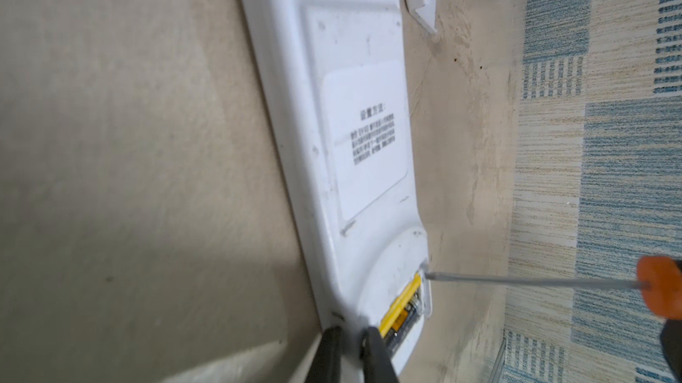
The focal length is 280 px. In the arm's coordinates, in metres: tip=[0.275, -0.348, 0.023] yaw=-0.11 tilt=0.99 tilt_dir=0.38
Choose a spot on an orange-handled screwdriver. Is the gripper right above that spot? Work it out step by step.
Orange-handled screwdriver: pixel (662, 287)
Where the gripper would land: (319, 331)
Error right in the picture: about 0.055 m
Error up in the picture: about 0.019 m
Picture right, in the arm's axes = (cos(yaw), sin(yaw)) = (cos(-0.11), sin(-0.11)) = (0.994, -0.110)
Picture up, in the arm's axes = (-sin(yaw), cos(yaw)) = (0.110, 0.994)
Move = error right * picture right + error up * picture up = 0.055 * (0.994, -0.110) + 0.019 * (0.110, 0.994) = (0.057, 0.013) m
Goal = tip + move = (0.275, -0.348) + (0.057, 0.013) = (0.332, -0.335) m
Distance to move = sqrt(0.057^2 + 0.013^2) = 0.058 m
Lined up (within 0.02 m)? 0.058 >= 0.02, so no
